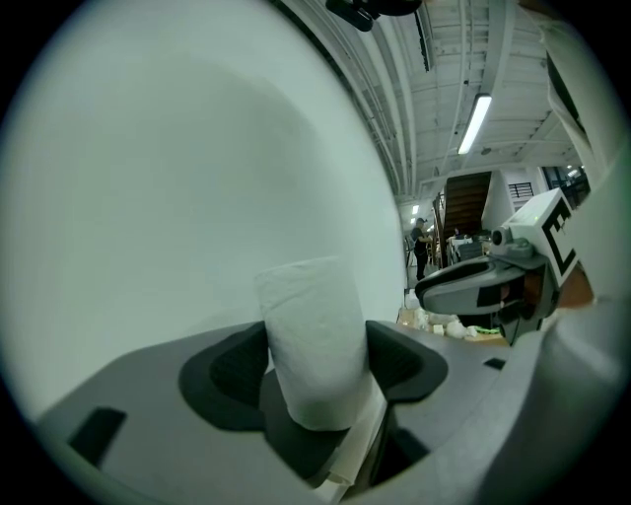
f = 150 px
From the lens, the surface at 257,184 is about 136 millimeters away.
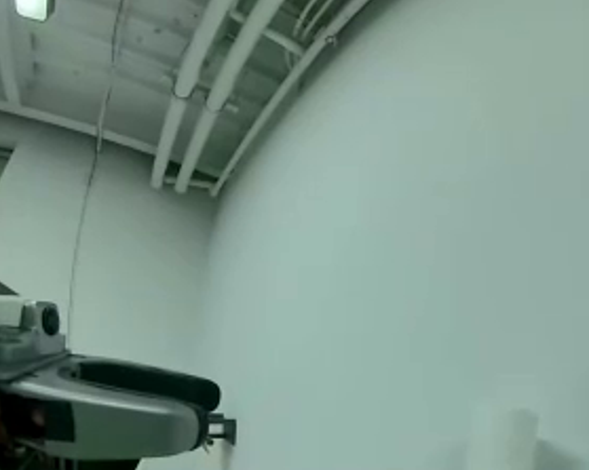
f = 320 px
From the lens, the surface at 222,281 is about 1667 millimeters away.
